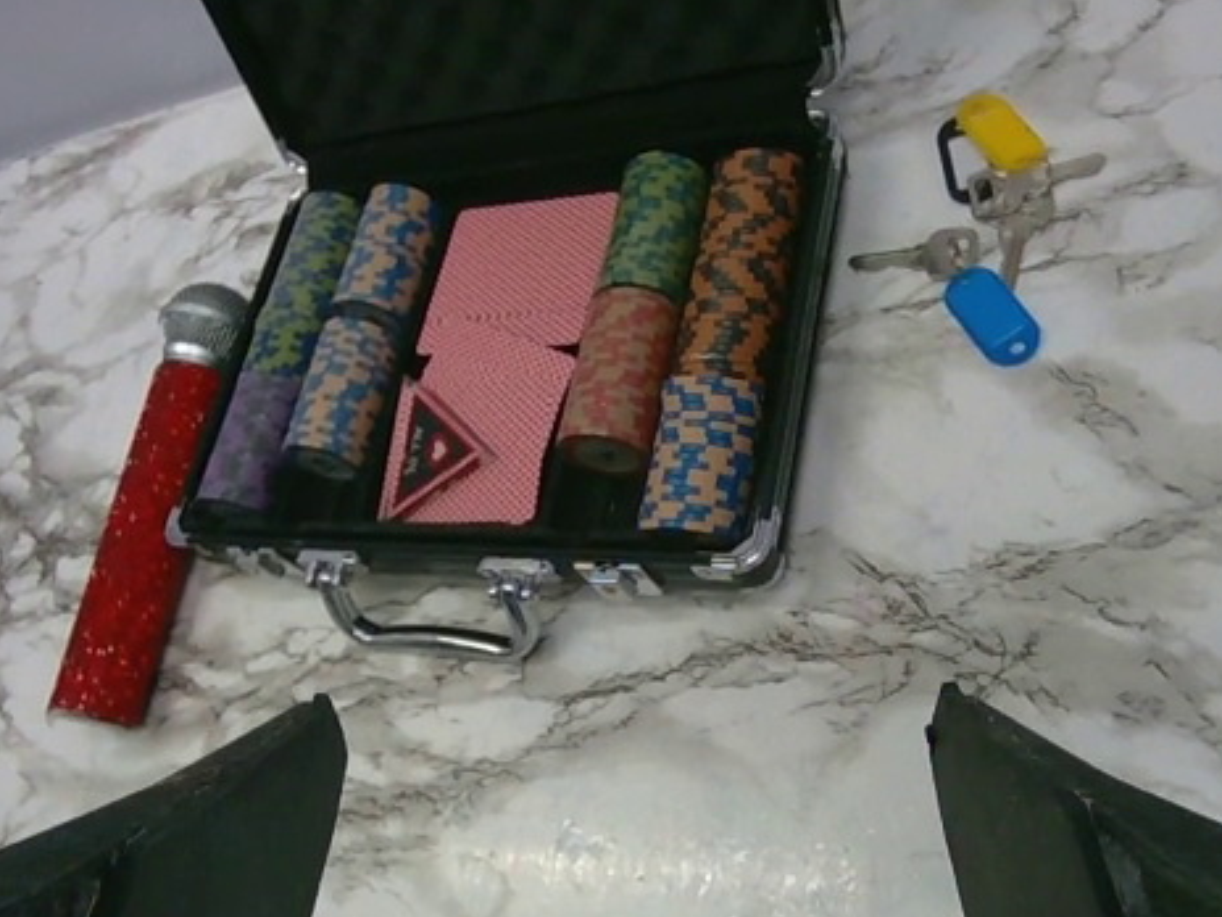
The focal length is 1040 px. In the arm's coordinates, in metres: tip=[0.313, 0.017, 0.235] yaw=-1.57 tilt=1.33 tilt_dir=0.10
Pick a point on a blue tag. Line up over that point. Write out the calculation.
Blue tag: pixel (994, 320)
Going straight down, the gripper lands at: (910, 911)
Error right in the picture ≈ 0.056 m
Error up in the picture ≈ 0.214 m
Picture right, in the arm's axes = (cos(yaw), sin(yaw)) = (cos(-1.57), sin(-1.57)) = (0.001, -1.000)
Picture up, in the arm's axes = (-sin(yaw), cos(yaw)) = (1.000, 0.001)
Move = error right × picture right + error up × picture up = 0.056 × (0.001, -1.000) + 0.214 × (1.000, 0.001) = (0.214, -0.056) m
New position = tip + move = (0.313, 0.017) + (0.214, -0.056) = (0.527, -0.039) m
Length of the move = √(0.214² + (-0.056)²) = 0.221 m
Lined up to begin with (within 0.02 m)? 0.221 ≥ 0.02, so no
